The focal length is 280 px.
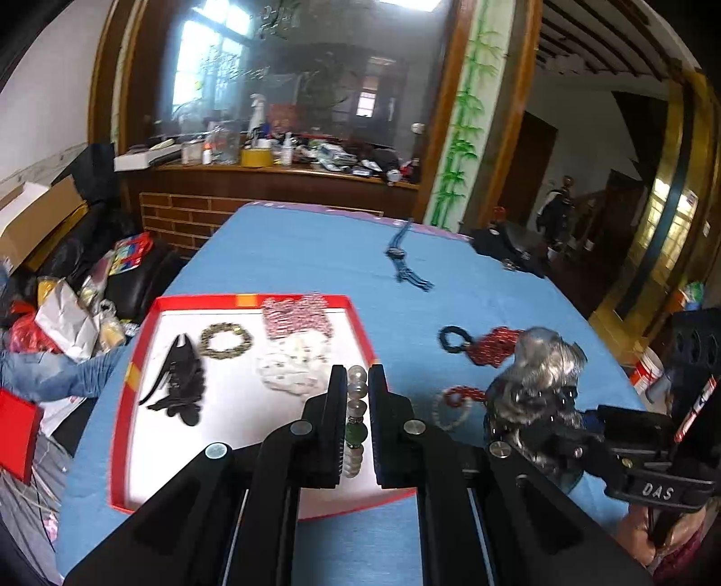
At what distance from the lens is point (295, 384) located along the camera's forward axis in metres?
0.254

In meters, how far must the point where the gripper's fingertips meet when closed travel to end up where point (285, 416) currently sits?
0.150

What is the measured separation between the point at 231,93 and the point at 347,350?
1078 mm

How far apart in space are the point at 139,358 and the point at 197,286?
0.177 m

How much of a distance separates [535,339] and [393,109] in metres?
0.986

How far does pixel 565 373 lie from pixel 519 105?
3.222 ft

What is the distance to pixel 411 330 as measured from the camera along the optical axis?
39.2 centimetres

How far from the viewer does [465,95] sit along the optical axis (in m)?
0.750

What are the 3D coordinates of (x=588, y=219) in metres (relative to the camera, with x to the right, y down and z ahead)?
(2.578, -0.914, 2.211)

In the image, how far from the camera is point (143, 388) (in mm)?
214

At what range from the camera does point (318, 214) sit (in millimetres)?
682

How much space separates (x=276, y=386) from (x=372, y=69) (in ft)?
3.364

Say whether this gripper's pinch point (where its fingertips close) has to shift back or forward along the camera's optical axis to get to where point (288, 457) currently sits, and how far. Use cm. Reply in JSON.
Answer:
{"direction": "back", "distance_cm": 6.5}

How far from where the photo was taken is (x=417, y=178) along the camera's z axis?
84.9 cm

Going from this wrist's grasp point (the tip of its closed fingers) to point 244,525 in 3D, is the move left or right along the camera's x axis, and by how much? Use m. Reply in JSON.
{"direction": "left", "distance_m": 0.024}

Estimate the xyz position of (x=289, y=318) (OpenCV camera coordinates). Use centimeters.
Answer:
(-8.0, 2.0, 31.2)

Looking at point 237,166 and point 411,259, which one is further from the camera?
point 237,166

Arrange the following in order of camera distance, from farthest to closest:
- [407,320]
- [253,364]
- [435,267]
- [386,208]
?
1. [386,208]
2. [435,267]
3. [407,320]
4. [253,364]

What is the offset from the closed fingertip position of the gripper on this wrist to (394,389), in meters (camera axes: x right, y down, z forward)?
(0.042, 0.065, 0.173)

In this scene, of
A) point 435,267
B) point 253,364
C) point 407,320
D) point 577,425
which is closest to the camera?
point 577,425

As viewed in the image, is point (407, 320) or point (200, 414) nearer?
point (200, 414)

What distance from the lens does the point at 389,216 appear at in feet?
2.962

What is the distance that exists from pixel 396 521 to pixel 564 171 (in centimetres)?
541.8

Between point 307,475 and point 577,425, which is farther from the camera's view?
point 577,425

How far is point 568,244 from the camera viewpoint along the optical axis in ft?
8.425

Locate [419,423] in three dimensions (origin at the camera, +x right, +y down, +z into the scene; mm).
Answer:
(19, 38, 79)

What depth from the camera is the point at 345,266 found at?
1.642 feet
